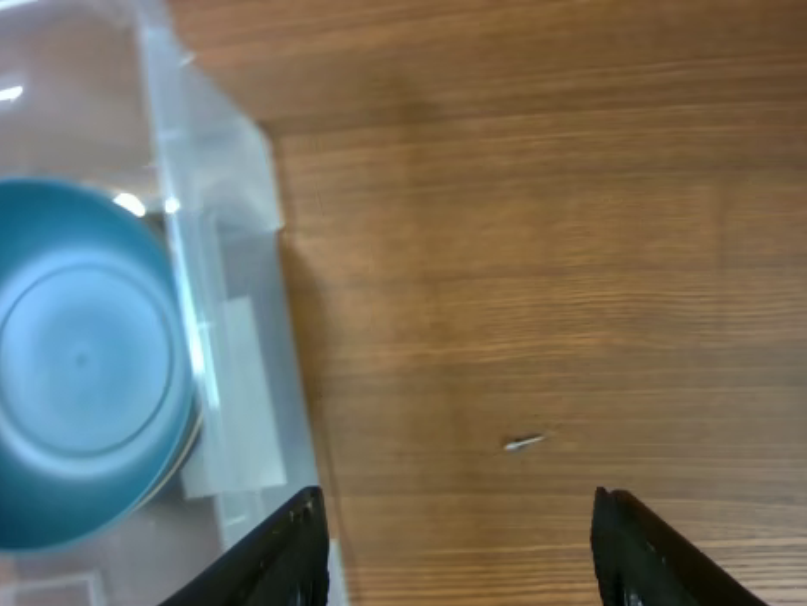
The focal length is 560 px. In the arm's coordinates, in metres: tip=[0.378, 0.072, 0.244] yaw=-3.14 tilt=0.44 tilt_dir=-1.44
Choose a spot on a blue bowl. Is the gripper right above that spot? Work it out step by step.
Blue bowl: pixel (59, 373)
Where the gripper would land: (499, 368)
Offset right in the image ≈ -0.278 m
Offset up in the image ≈ -0.006 m
Image right, in the arm's axes = (cos(yaw), sin(yaw)) = (cos(-3.14), sin(-3.14)) = (-1.000, -0.002)
Image up, in the arm's axes = (-sin(yaw), cos(yaw)) = (0.002, -1.000)
Move = offset right × image right + offset up × image up = -0.278 × (-1.000, -0.002) + (-0.006) × (0.002, -1.000) = (0.278, 0.007) m
Goal = tip + move = (0.378, 0.072) + (0.278, 0.007) = (0.656, 0.079) m
Length of the move = √(0.278² + 0.007²) = 0.278 m
Lined up (within 0.02 m)? 0.278 ≥ 0.02, so no
